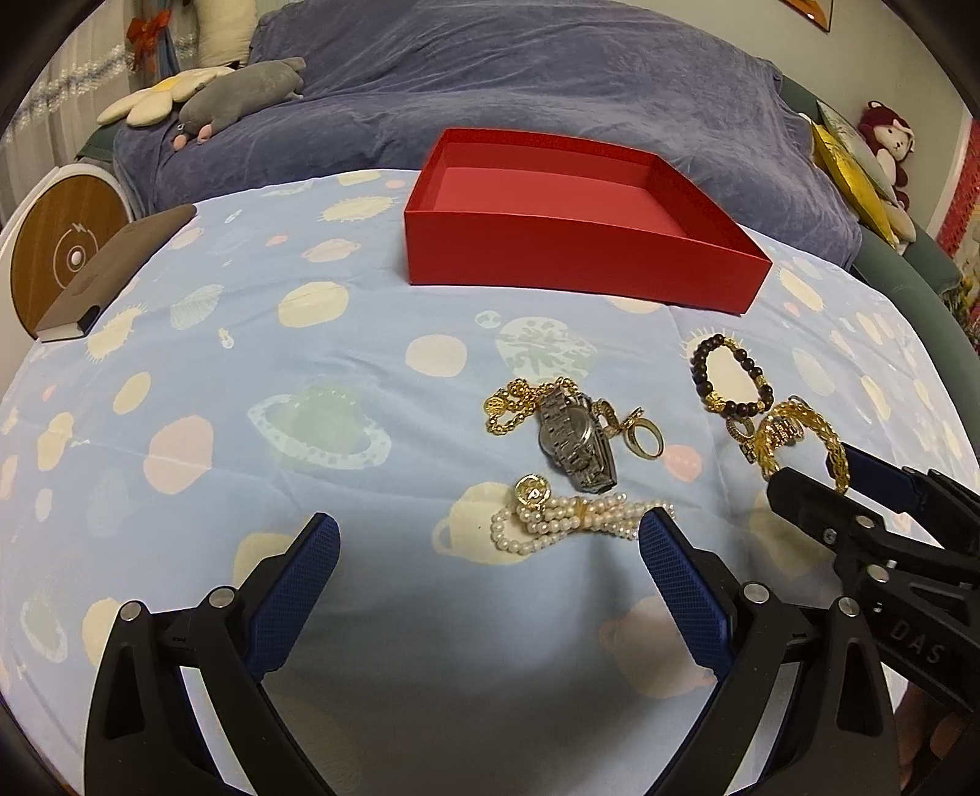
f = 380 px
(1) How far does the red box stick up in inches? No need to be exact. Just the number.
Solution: 2
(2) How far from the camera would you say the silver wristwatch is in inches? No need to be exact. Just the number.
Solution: 6
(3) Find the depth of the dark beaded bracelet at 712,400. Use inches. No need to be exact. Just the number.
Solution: 7
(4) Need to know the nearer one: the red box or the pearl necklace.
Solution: pearl necklace
